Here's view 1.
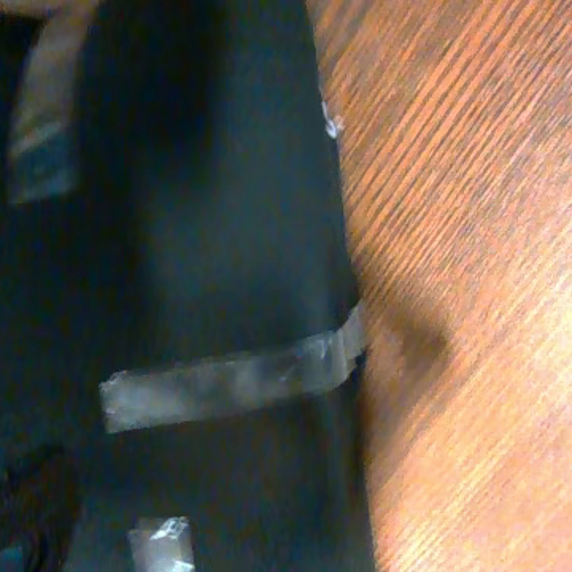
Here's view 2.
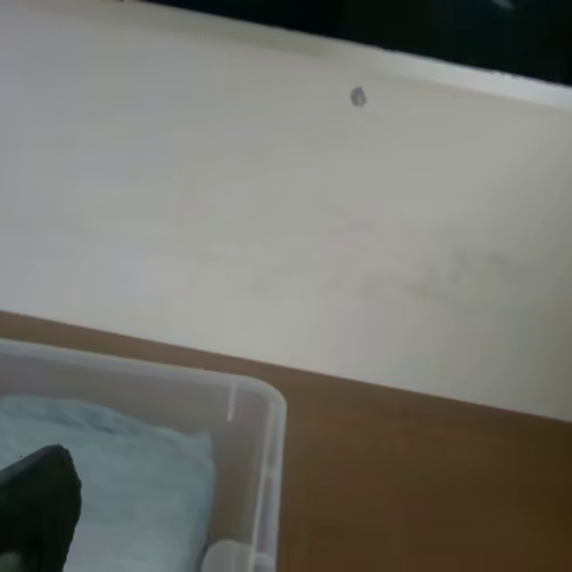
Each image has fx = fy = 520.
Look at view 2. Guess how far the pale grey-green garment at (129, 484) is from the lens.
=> 24.6 centimetres.
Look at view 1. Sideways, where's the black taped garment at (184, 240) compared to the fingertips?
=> 3.7 centimetres left.
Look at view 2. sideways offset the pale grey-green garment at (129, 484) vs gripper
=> 9.4 centimetres left.
